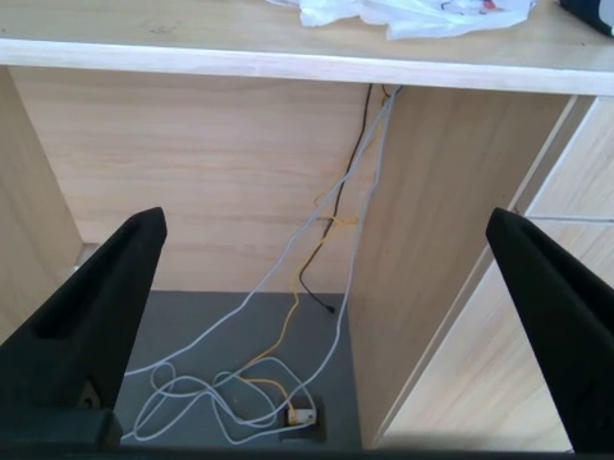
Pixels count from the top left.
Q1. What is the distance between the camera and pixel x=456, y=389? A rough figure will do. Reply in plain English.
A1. 71 cm, roughly.

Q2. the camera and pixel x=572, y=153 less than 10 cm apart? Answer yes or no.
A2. No.

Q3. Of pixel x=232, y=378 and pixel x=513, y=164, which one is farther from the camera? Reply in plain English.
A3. My answer is pixel x=232, y=378.

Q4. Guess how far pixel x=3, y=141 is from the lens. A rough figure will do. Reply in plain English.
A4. Close to 81 cm.

